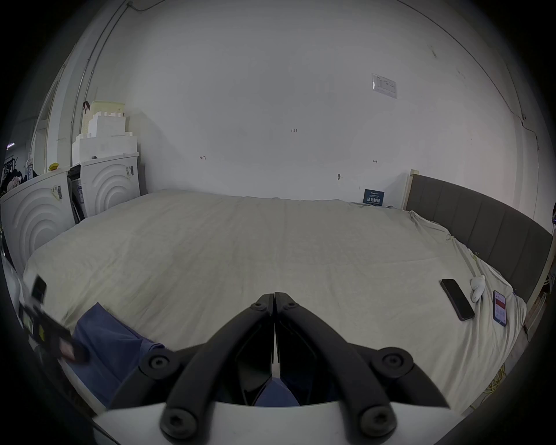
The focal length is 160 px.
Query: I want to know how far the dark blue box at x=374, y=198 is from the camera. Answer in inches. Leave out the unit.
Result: 44.1
